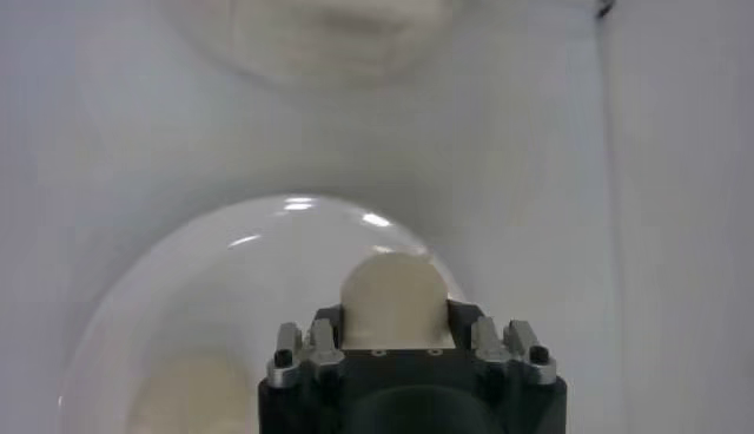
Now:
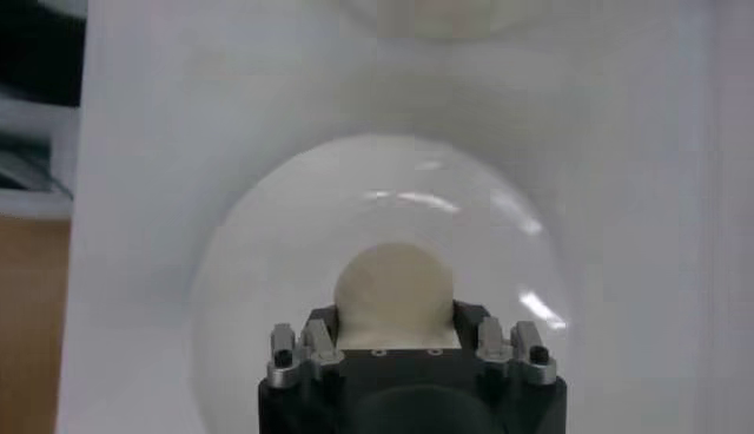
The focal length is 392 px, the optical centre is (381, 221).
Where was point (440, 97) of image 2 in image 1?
[353, 136]
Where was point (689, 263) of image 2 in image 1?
[625, 279]
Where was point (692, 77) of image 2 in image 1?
[608, 93]
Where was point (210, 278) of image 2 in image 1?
[102, 369]
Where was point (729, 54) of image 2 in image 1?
[638, 71]
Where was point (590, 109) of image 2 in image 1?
[512, 133]
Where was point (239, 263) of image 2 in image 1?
[138, 346]
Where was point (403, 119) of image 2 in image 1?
[315, 164]
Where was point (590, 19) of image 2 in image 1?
[504, 42]
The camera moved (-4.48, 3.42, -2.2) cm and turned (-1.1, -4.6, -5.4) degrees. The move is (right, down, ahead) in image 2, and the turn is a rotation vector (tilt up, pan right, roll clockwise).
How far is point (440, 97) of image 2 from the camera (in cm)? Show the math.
Same point in image 1: (353, 136)
Lens distortion: small
With the camera's turn undone = (353, 136) rotated by (1.1, 4.6, 5.4) degrees = (393, 127)
Shift in x = 393 − 440 = -47 px
Pixels from centre = 393 − 381 = 12 px
Depth = (focal length × move right − pixels from centre × move ahead) / shift = (392 × (-4.48) − 12 × (-2.2)) / (-47) = (-1756.16 − (-26.4)) / (-47) = -1729.76 / (-47) = 36.8 cm
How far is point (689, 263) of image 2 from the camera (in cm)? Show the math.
Same point in image 1: (625, 279)
Lens distortion: small
With the camera's turn undone = (625, 279) rotated by (1.1, 4.6, 5.4) degrees = (663, 300)
Shift in y = 300 − 263 = 37 px
Pixels from centre = 300 − 221 = 79 px
Depth = (focal length × move down − pixels from centre × move ahead) / shift = (392 × 3.42 − 79 × (-2.2)) / 37 = (1340.64 − (-173.8)) / 37 = 1514.44 / 37 = 40.9 cm
